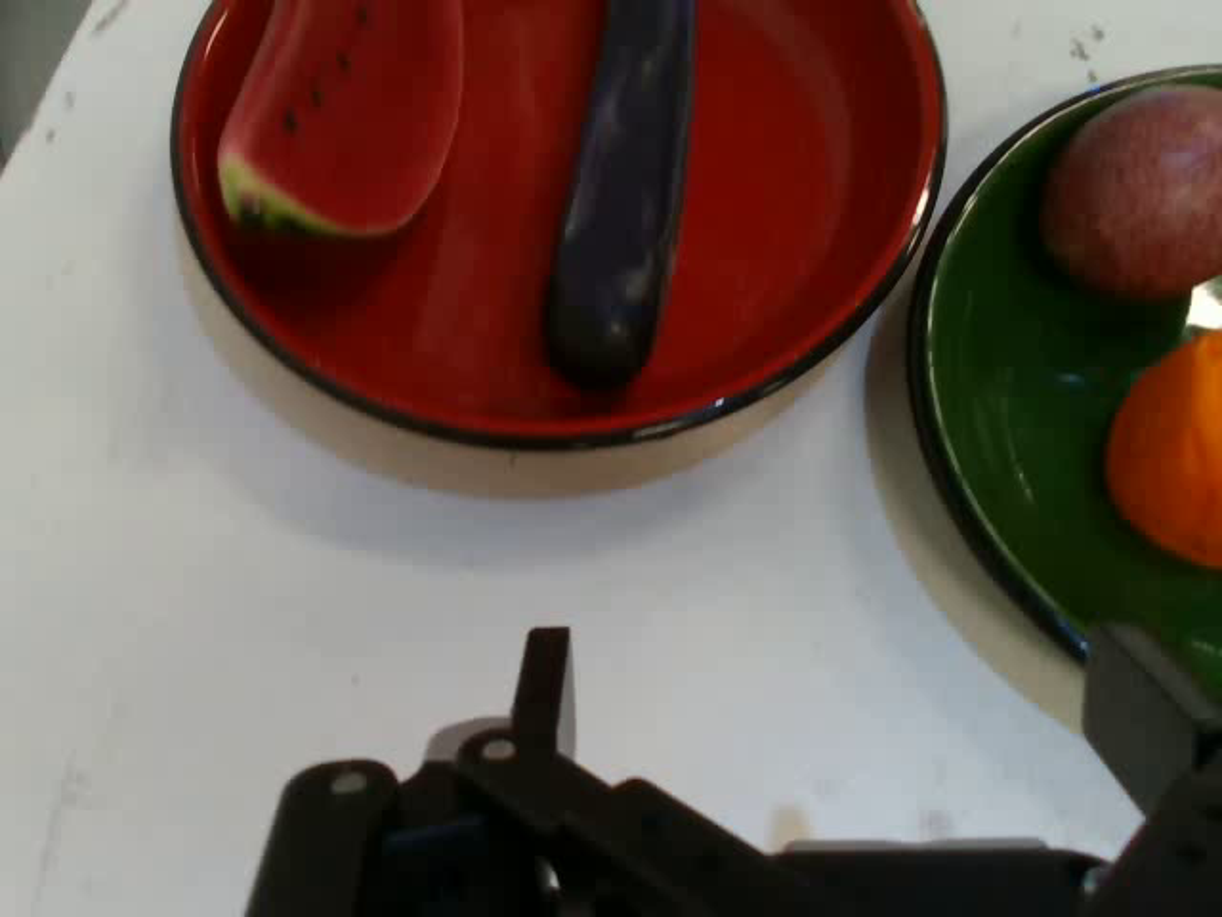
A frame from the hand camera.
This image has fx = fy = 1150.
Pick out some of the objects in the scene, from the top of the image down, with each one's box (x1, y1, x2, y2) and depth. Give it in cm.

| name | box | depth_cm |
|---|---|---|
| red plate | [172, 0, 945, 447] | 39.6 |
| watermelon slice | [218, 0, 464, 237] | 34.1 |
| dark purple eggplant | [546, 0, 697, 388] | 33.8 |
| green plate | [909, 67, 1222, 695] | 36.2 |
| reddish purple fruit | [1041, 86, 1222, 300] | 33.5 |
| orange fruit | [1106, 332, 1222, 569] | 32.2 |

